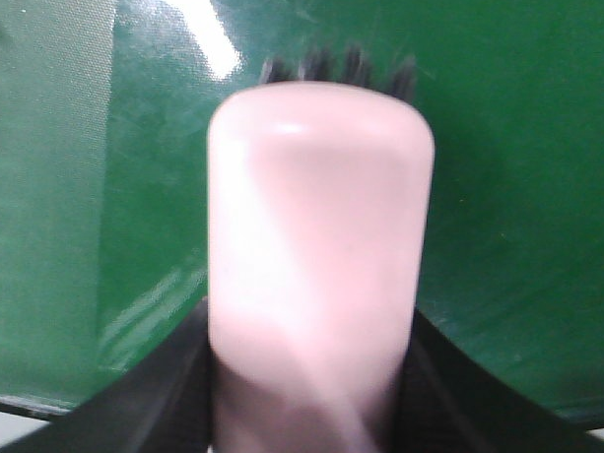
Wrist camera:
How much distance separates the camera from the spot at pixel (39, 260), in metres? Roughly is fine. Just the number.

0.25

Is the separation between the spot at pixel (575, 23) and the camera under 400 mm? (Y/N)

Y

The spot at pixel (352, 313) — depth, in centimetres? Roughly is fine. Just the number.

9

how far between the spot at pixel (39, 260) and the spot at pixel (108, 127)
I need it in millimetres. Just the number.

80

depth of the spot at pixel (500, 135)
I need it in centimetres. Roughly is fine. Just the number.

20

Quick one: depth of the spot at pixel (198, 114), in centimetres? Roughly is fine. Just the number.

21

